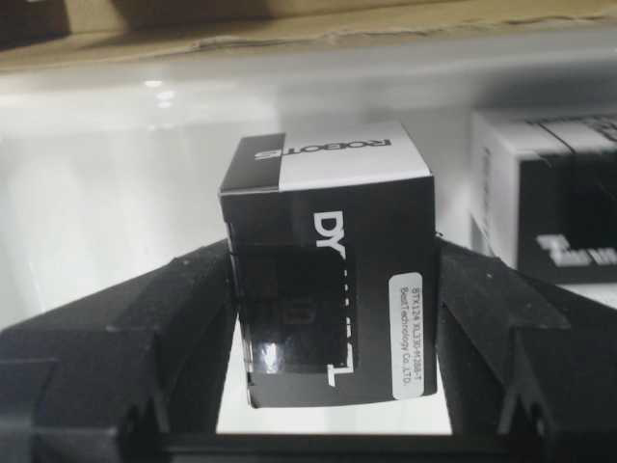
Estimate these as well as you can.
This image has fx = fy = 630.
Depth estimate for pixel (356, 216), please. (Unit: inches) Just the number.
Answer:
5.5
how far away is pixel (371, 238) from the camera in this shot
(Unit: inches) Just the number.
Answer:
5.6
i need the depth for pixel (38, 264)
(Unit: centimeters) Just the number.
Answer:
23.1
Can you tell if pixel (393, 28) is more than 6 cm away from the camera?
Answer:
yes
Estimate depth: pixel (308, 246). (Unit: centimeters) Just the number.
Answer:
14.3
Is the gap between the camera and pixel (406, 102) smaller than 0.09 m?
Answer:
no
